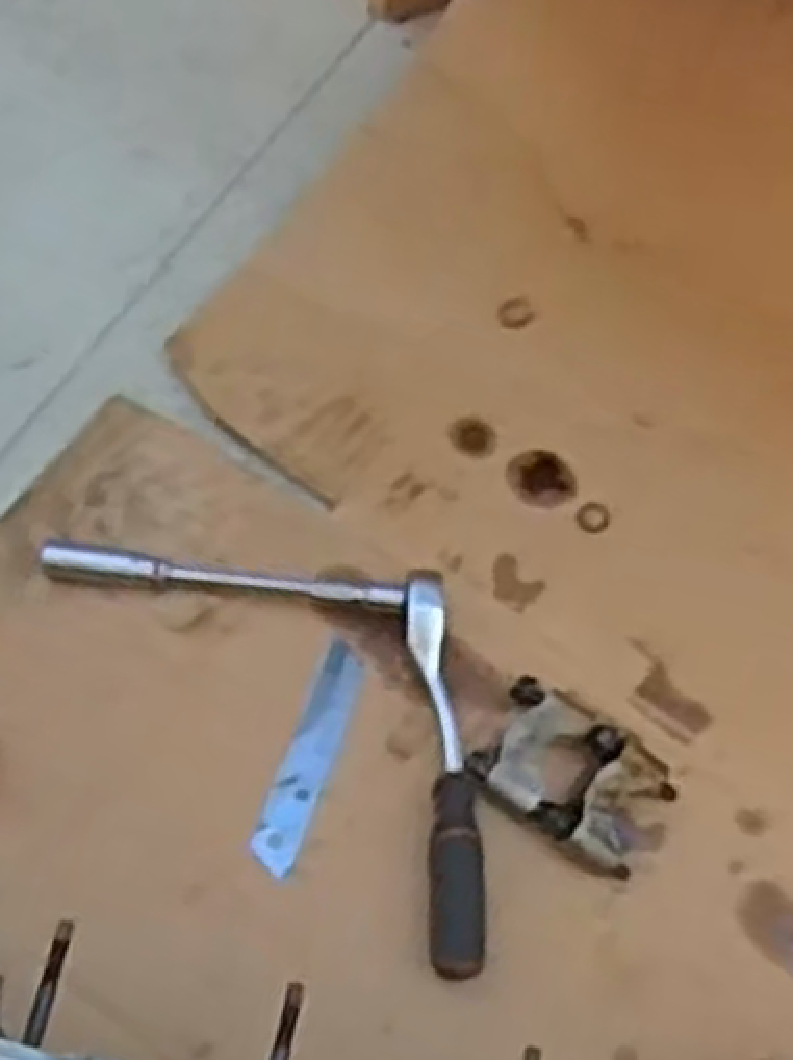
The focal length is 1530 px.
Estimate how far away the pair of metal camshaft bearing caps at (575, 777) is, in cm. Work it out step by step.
Edges: (495, 735), (661, 835)
Real span across the view ≈ 7.2 cm
Span in pixels = sqrt((661 - 495)^2 + (835 - 735)^2) = 194 px
Depth = focal length * real span / span in pixels = 1530 * 7.2 / 194 = 56.8 cm
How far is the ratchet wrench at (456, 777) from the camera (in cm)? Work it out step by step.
Edges: (431, 574), (461, 982)
Real span across the view ≈ 15.2 cm
Span in pixels = sqrt((461 - 431)^2 + (982 - 574)^2) = 409 px
Depth = focal length * real span / span in pixels = 1530 * 15.2 / 409 = 56.9 cm
